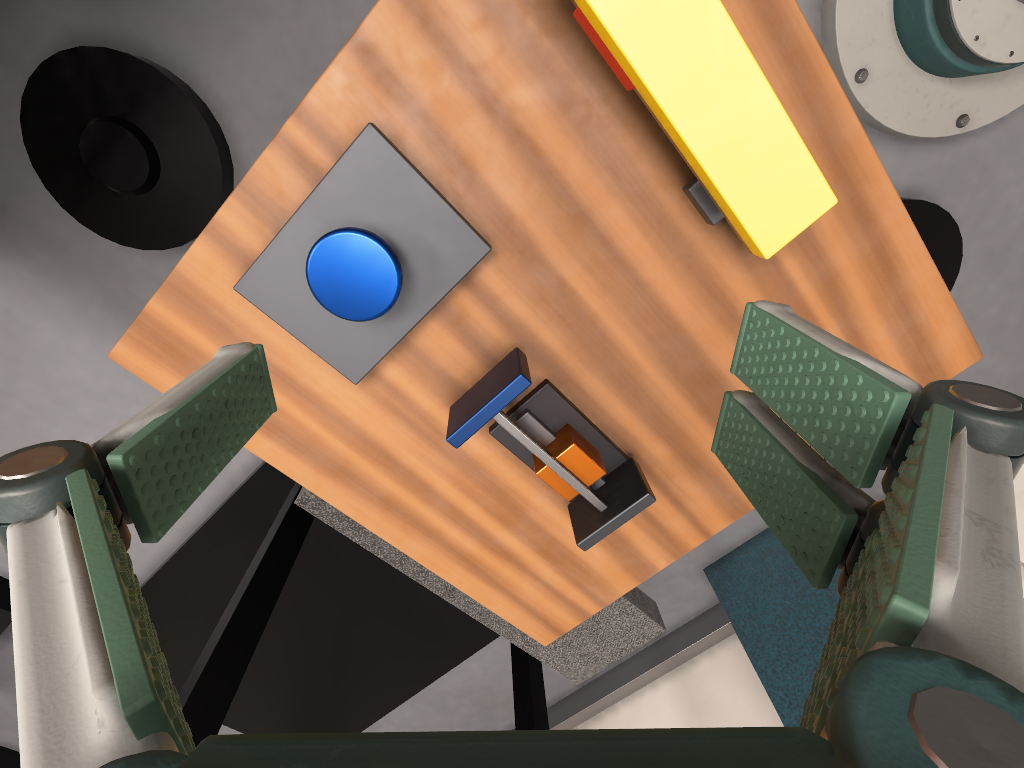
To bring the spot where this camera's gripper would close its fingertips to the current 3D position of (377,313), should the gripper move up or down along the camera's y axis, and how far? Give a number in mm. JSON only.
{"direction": "up", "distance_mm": 55}

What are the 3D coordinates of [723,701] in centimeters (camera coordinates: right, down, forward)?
(66.7, 100.2, 153.2)

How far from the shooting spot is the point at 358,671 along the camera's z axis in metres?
1.669

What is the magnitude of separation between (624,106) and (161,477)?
1.275 feet

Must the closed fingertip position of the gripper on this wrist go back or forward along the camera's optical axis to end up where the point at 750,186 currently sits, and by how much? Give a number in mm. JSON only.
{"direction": "forward", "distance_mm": 129}

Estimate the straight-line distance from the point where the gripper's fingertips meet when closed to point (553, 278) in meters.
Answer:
0.274

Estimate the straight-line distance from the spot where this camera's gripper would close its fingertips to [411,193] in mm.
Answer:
265

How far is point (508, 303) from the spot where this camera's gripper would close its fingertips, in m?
0.272

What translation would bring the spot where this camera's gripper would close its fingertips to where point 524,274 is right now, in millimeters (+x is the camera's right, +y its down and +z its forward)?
(15, -95, 252)

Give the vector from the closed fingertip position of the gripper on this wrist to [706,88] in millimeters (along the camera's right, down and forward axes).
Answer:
(115, -168, 103)

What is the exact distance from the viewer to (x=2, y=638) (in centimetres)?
157.5

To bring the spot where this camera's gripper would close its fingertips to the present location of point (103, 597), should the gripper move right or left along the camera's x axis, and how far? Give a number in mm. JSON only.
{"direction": "left", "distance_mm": 59}

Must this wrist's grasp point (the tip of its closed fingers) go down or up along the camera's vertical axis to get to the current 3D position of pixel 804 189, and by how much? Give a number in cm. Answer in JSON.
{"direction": "up", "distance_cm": 12.1}

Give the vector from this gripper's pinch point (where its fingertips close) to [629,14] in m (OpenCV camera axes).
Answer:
(0.067, -0.197, 0.086)

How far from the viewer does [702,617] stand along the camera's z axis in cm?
169.7

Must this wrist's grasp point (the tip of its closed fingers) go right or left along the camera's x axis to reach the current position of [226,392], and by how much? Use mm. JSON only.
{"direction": "left", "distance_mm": 82}

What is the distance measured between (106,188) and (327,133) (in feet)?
2.976

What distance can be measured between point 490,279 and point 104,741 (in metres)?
0.393

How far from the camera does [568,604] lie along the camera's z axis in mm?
618

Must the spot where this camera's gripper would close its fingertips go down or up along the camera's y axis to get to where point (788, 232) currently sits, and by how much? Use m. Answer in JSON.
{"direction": "up", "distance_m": 0.098}
